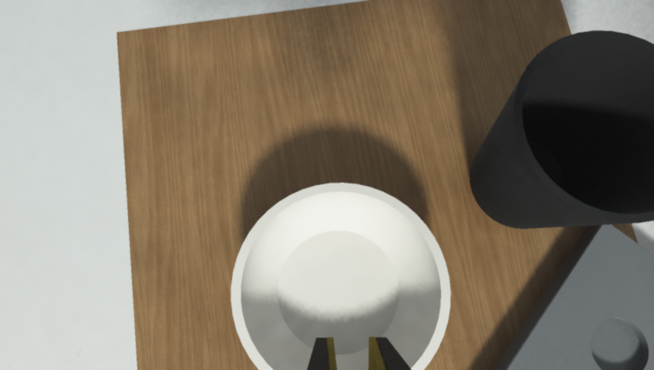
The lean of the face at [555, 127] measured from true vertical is 8 deg.
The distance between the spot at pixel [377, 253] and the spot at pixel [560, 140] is 11 cm.
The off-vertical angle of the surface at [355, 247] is 90 deg.
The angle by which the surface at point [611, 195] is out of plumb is 8 deg.
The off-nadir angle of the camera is 14 deg.
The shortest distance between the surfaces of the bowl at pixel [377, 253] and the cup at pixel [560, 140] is 3 cm.
